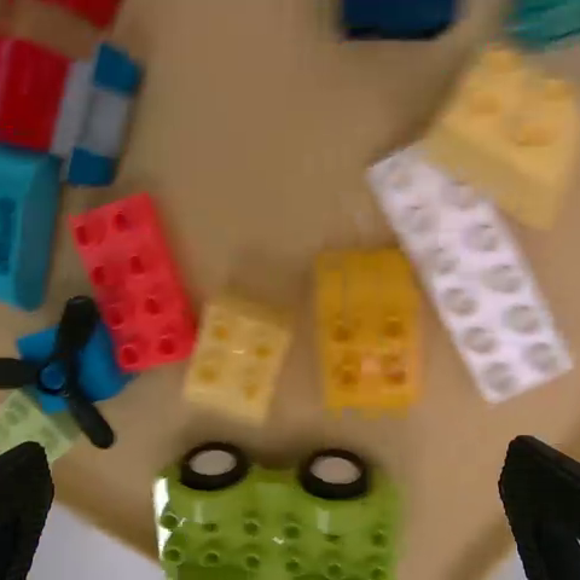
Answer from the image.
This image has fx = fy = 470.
Q1. I need the yellow-orange block located at x=369, y=330 at the white studded plate located at x=471, y=272. Do I move it left or right in the picture?
A) right B) left
A1. A

Q2. Is the pale yellow block located at x=238, y=358 to the right of the yellow-orange block located at x=369, y=330 or to the left of it, in the image?
A) right B) left
A2. B

